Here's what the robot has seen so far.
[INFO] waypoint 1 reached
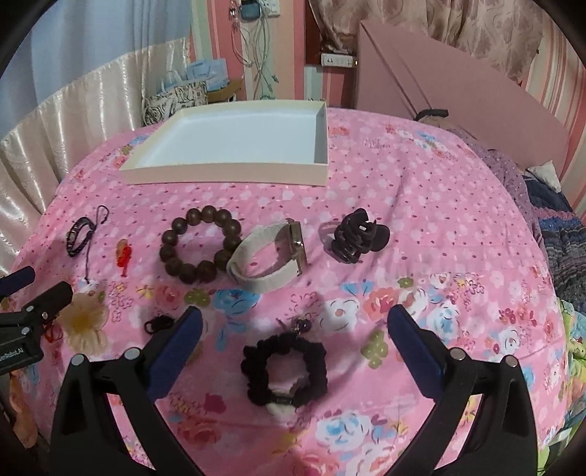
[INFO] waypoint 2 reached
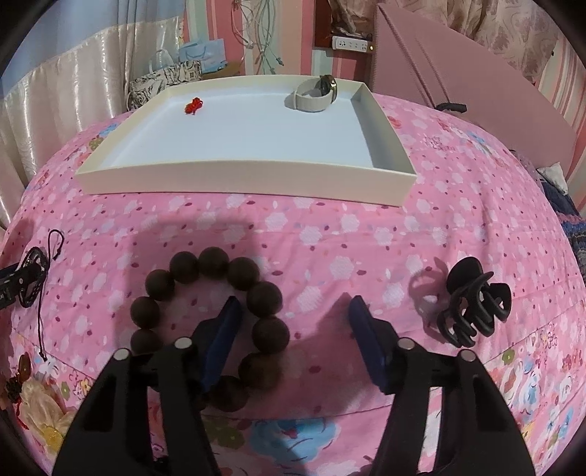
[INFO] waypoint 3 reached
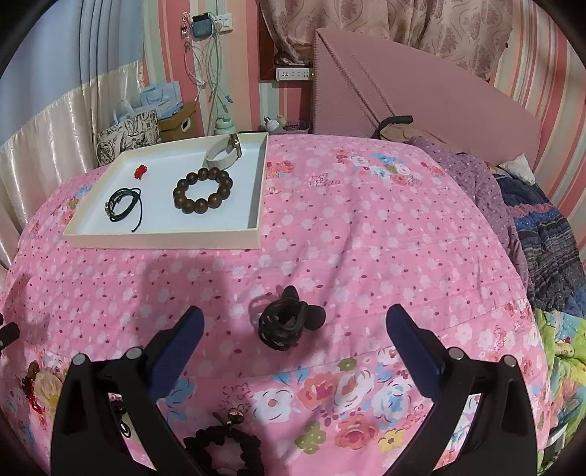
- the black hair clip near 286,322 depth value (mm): 176
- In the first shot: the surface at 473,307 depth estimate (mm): 173
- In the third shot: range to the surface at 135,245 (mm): 239
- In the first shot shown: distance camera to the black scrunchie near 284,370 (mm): 153
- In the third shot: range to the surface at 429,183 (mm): 351
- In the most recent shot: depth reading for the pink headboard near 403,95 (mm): 792
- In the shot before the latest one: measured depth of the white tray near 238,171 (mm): 153
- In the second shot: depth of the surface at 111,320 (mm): 109
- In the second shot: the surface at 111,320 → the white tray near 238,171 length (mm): 141
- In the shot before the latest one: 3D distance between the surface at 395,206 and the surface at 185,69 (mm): 674
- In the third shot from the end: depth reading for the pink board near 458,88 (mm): 690
